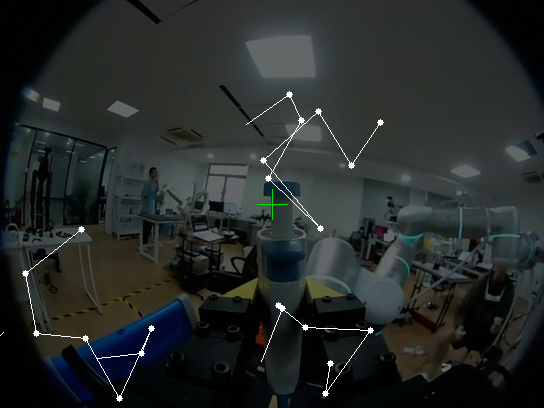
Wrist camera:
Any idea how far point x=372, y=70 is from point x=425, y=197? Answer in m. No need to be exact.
Around 5.3 metres, point to point.
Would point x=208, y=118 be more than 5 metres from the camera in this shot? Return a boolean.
false
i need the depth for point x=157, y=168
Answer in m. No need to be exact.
Somewhere near 4.0 metres.
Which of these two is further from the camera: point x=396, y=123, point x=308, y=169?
My answer is point x=308, y=169.
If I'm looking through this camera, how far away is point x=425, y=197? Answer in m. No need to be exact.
I'd estimate 4.6 metres.
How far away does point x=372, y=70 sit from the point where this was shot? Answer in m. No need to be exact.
Close to 1.2 metres.
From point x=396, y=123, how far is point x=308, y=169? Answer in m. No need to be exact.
Estimated: 3.5 metres.
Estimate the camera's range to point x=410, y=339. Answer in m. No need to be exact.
It's 1.2 metres away.
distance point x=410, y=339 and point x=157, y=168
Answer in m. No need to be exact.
They're about 6.2 metres apart.
